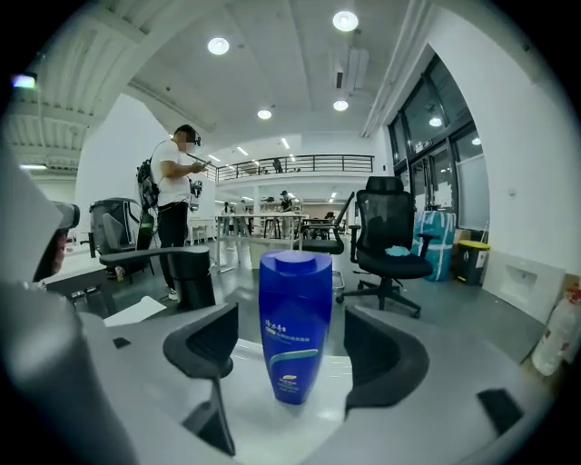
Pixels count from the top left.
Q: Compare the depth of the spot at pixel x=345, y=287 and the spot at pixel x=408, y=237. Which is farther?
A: spot at pixel x=345, y=287
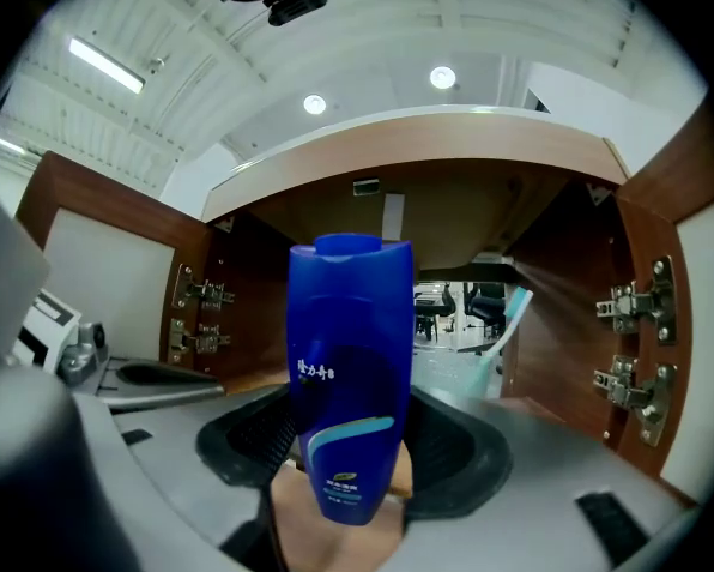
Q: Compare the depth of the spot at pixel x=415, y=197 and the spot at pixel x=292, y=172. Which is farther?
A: spot at pixel x=415, y=197
